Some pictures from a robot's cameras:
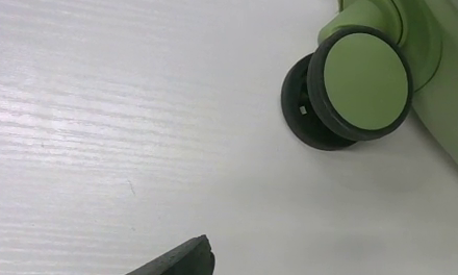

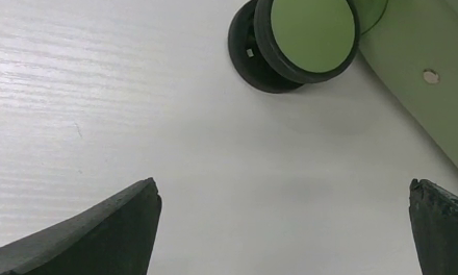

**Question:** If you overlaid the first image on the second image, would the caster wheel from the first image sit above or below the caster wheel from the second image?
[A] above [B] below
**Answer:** B

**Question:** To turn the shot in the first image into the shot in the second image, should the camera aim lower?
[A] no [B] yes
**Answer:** B

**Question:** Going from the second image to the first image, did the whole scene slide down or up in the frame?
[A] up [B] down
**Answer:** B

